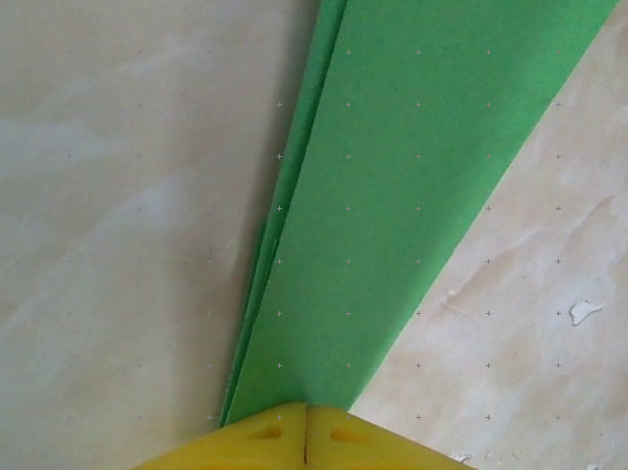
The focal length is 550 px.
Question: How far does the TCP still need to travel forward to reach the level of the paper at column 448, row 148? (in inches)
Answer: 0.7

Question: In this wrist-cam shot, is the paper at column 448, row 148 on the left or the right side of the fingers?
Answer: right

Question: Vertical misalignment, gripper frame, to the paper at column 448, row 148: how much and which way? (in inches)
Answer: 1.8 up

